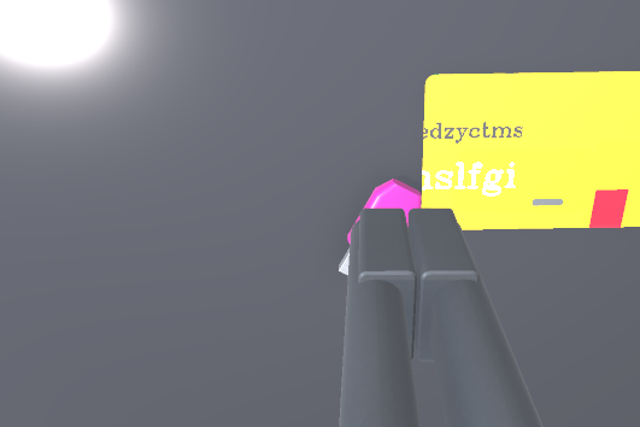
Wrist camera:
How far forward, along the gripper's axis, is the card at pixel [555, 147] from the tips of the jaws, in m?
0.047 metres
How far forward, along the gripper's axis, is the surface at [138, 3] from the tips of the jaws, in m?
0.047 metres
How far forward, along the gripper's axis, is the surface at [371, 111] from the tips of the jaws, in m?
0.047 metres
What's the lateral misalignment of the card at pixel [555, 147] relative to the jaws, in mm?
right 53 millimetres
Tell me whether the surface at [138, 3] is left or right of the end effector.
left
